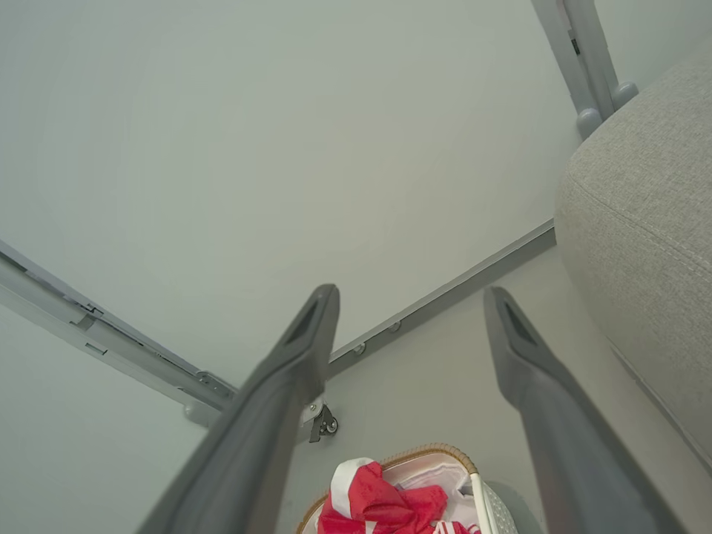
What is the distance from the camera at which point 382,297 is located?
780 mm

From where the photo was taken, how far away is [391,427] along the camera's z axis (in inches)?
27.73

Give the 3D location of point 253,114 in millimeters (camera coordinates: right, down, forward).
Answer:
(-159, -239, 587)

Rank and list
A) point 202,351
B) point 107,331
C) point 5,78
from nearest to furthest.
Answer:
point 5,78
point 107,331
point 202,351

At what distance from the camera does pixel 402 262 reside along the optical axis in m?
0.731

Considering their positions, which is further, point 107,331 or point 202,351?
point 202,351

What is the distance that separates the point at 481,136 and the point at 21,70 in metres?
0.691

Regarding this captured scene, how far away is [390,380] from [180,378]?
47.1 centimetres

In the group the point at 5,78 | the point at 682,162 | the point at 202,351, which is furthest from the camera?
the point at 202,351

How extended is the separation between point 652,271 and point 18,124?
0.829m

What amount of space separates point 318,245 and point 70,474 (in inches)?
20.49

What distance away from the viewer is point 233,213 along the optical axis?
678 millimetres

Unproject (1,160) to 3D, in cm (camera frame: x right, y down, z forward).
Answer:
(-56.0, -16.9, 61.1)

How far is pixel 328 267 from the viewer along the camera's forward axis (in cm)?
74.1

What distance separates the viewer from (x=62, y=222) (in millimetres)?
679

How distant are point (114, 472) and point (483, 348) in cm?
66.0

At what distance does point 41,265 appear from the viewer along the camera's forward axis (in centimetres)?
72.1

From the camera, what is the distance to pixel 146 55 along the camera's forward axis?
53.6cm

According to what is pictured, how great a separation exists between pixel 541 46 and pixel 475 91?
0.379 ft

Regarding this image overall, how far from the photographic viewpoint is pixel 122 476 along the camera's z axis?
621 mm

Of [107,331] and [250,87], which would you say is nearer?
[250,87]

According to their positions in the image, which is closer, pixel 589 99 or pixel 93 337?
pixel 589 99

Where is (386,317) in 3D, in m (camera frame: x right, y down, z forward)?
(0.071, 0.113, 0.811)
